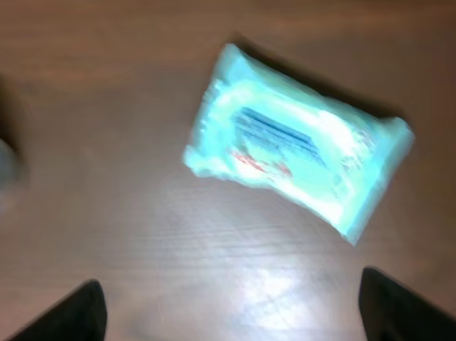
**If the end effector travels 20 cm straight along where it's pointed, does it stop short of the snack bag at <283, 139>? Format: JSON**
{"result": false}

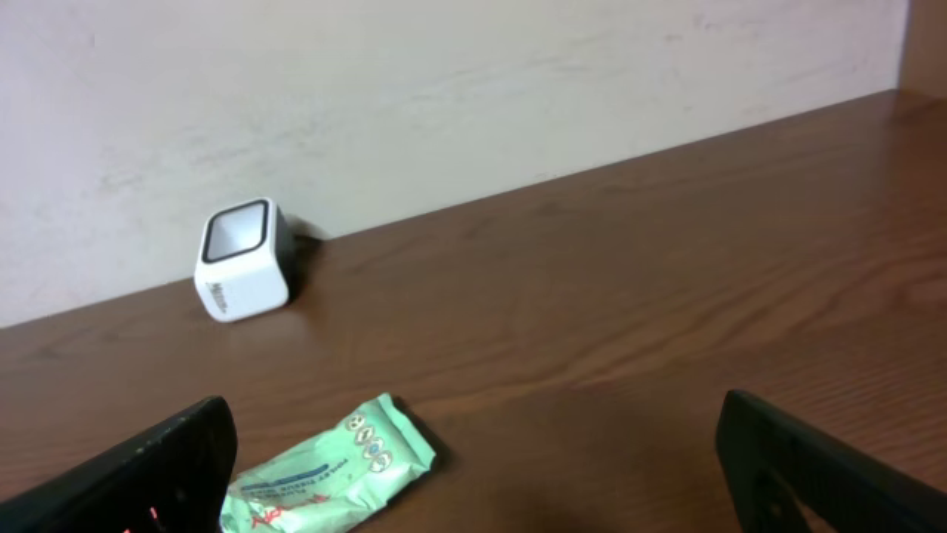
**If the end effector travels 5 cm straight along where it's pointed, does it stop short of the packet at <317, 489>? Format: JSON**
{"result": true}

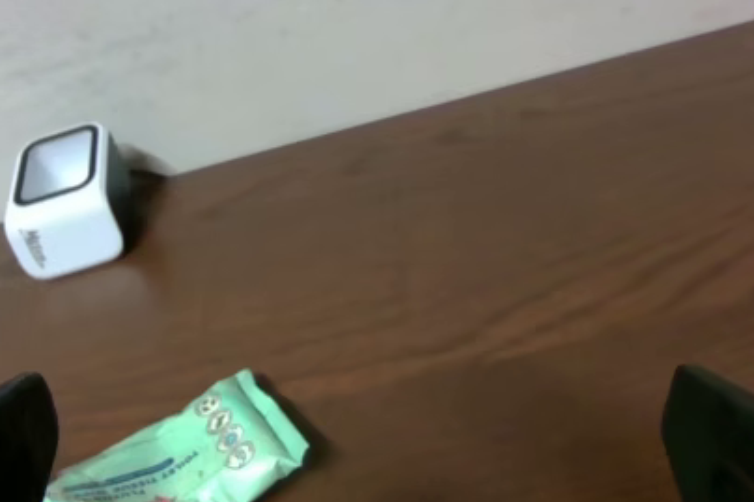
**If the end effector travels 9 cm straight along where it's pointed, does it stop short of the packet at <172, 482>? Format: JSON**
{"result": true}

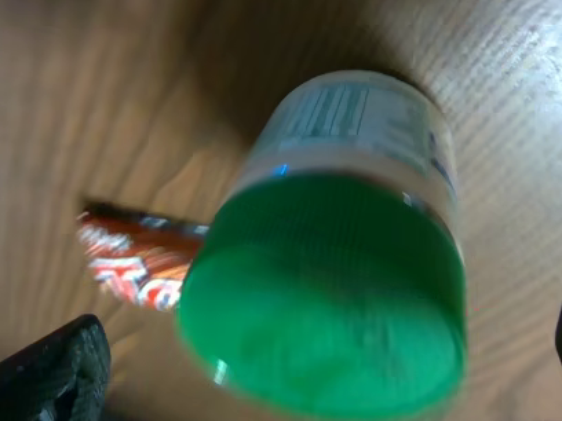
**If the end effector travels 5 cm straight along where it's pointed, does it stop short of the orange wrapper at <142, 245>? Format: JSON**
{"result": true}

